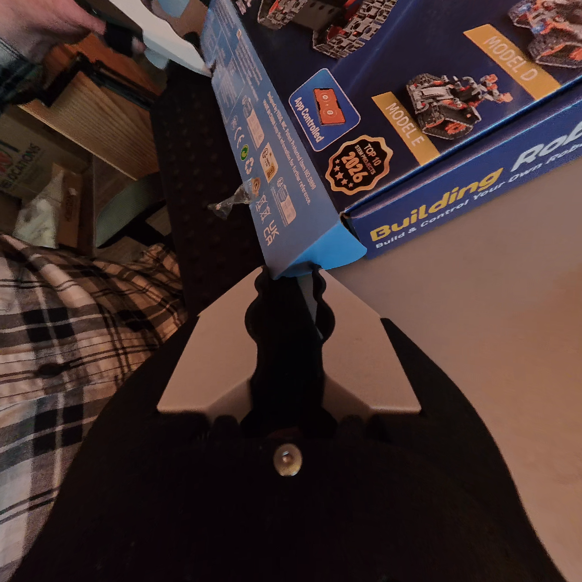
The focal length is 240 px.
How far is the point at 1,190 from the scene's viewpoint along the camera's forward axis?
1.78 metres

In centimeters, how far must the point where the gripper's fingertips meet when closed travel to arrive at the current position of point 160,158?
24.0

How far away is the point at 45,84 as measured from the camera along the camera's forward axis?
371 millimetres

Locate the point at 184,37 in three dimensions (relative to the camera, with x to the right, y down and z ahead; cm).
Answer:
(-12.6, -30.0, 28.9)

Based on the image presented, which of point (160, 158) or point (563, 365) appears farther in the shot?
point (160, 158)

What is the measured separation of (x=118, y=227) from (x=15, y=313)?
1.350 ft

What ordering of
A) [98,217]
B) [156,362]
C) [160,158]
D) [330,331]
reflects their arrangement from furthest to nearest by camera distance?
1. [98,217]
2. [160,158]
3. [330,331]
4. [156,362]

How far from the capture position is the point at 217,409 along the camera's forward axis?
6.3 centimetres

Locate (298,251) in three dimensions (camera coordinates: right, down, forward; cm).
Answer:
(0.4, -2.1, 13.1)

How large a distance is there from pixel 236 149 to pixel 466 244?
0.17 m

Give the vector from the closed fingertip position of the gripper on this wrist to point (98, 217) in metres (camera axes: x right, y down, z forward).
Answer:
(-0.428, -0.148, 0.391)

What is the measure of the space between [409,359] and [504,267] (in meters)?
0.10

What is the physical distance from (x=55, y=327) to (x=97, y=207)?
79.07 inches

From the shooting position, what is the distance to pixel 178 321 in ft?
0.82

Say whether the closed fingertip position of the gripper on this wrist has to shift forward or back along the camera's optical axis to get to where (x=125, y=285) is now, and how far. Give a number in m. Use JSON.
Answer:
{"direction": "forward", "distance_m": 0.104}

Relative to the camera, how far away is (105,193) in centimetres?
170.0

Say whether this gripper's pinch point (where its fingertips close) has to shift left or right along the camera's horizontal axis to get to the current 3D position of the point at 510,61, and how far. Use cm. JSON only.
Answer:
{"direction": "right", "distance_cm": 8.7}

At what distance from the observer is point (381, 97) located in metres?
0.12

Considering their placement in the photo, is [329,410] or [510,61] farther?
[510,61]

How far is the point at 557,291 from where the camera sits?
0.401 feet

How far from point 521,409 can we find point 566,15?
16.4cm

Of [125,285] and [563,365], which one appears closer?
[563,365]

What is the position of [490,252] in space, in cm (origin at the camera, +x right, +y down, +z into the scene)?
(11.3, -2.2, 13.9)

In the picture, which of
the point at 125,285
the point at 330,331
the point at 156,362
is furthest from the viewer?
the point at 125,285

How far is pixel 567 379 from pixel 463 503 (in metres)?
0.12

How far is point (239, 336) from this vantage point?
84mm

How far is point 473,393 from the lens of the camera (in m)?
0.13
